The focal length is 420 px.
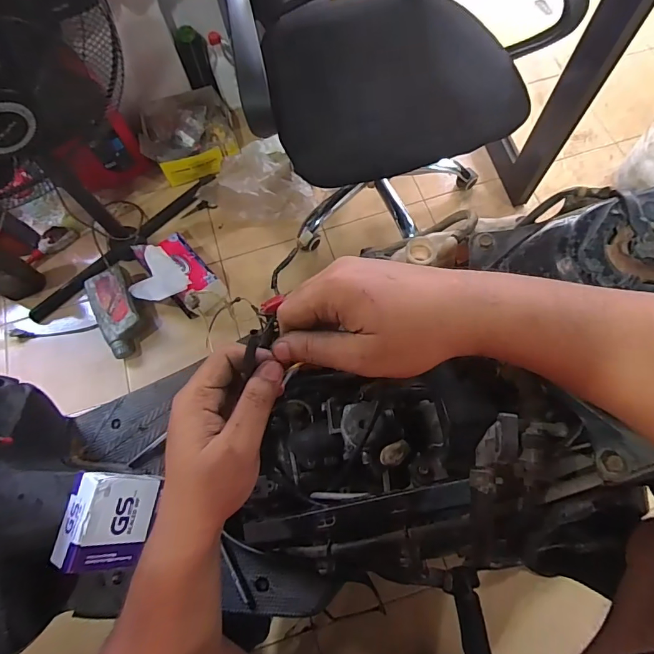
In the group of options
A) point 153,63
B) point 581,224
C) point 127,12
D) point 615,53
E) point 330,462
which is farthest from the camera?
point 153,63

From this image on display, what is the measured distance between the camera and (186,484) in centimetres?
27.2

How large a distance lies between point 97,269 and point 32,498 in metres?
0.740

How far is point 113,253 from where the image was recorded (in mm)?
1160

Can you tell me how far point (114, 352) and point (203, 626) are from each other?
0.891 metres

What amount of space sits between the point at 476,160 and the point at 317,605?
47.66 inches

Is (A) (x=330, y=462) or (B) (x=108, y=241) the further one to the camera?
(B) (x=108, y=241)

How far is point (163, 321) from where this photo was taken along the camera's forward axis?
1.114 meters

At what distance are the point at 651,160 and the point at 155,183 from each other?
4.255 ft

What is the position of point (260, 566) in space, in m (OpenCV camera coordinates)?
(-0.103, 0.371, 0.653)

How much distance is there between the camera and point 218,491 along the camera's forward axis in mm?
270

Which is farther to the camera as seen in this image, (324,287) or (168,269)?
(168,269)

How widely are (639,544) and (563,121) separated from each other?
0.827 meters

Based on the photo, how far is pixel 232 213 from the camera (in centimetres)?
120.0

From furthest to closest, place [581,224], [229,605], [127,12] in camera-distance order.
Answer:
[127,12] → [229,605] → [581,224]

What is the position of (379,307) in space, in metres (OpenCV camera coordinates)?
(0.029, -0.011, 0.236)

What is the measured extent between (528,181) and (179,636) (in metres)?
1.147

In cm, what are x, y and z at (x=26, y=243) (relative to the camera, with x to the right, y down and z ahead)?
(-80.7, -22.4, 113.1)

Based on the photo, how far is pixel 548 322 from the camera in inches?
8.76

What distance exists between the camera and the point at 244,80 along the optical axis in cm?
63.6

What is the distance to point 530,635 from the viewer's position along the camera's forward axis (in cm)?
85.1

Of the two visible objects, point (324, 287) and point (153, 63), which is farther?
point (153, 63)

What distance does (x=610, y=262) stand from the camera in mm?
307
